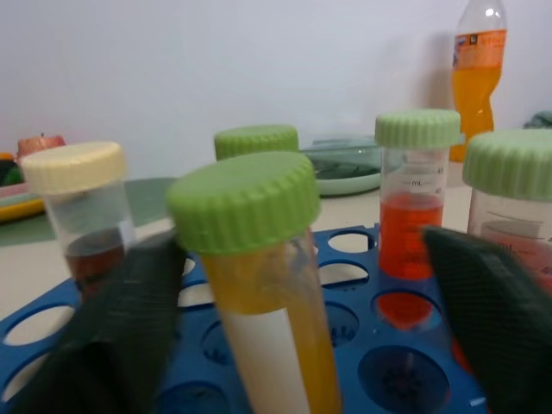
**For the spot at <488, 191> and the spot at <366, 304>, whose distance to the camera is larger? Answer in a sentence.**
Of the two, the spot at <488, 191> and the spot at <366, 304>, the farther is the spot at <366, 304>.

**At what distance from the camera does the spot at <372, 352> appear? Answer in a sentence.**
From the viewpoint of this photo, the spot at <372, 352> is 12.2 cm away.

**What's the range from the camera to the spot at <532, 147>? Answer in a sentence.**
The spot at <532, 147> lies at roughly 8.1 cm from the camera.

**Estimate the distance that separates the spot at <532, 147> and the spot at <459, 106>. Answer in a sentence.**
Between the spot at <532, 147> and the spot at <459, 106>, the distance is 47.4 cm.

**what is distance of the spot at <87, 178> to the camera
Answer in a sentence.**
Along the camera's viewing axis, the spot at <87, 178> is 12.4 cm out.

**Distance of the spot at <168, 394> from the lens? Answer in a sentence.**
From the viewpoint of this photo, the spot at <168, 394> is 11.3 cm away.

**Estimate the distance between the camera and the spot at <459, 106>. Answer in a sentence.**
The camera depth at the spot at <459, 106> is 48.9 cm.

